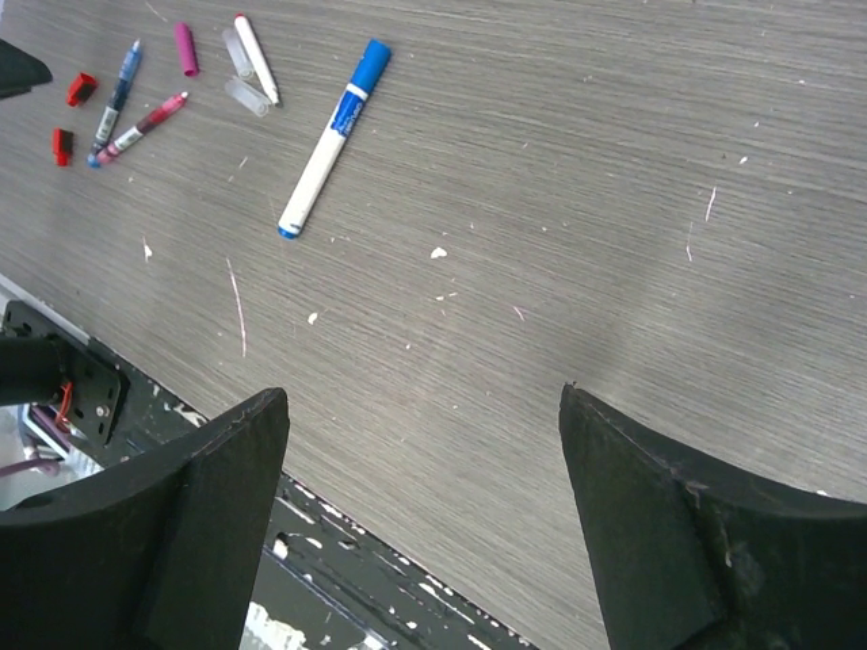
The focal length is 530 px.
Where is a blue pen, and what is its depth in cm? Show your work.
Position in the image: (133, 57)
Endpoints: (91, 165), (140, 41)
Apparent span = √((140 - 91)² + (165 - 41)²) = 133 px
Actual span ≈ 11.8 cm
Distance from the camera = focal length × actual span / apparent span = 530 × 11.8 / 133 = 47.0 cm
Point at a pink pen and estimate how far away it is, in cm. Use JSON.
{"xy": [176, 102], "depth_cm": 43.3}
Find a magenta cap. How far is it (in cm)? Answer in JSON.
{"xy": [182, 30], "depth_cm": 42.6}
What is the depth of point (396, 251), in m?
0.35
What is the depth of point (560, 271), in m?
0.30
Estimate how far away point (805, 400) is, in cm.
25.0
